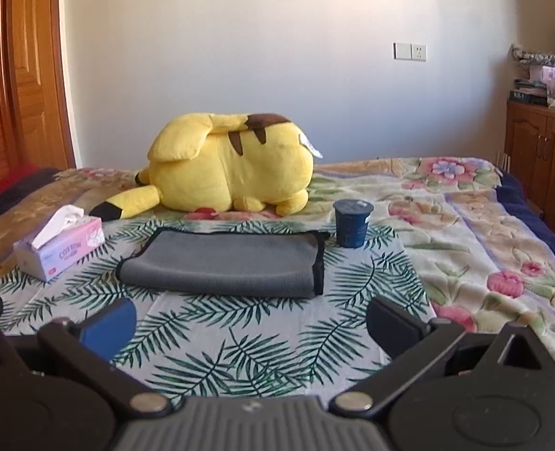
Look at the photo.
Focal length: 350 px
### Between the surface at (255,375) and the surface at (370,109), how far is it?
~157.7cm.

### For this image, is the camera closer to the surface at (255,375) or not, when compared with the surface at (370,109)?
Yes.

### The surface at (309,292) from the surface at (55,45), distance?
~202.7cm.

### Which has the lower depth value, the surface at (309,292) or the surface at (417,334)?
The surface at (417,334).

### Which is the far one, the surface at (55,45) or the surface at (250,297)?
The surface at (55,45).

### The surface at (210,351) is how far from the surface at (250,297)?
~11.0cm.

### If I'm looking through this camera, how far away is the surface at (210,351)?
~35.7cm.

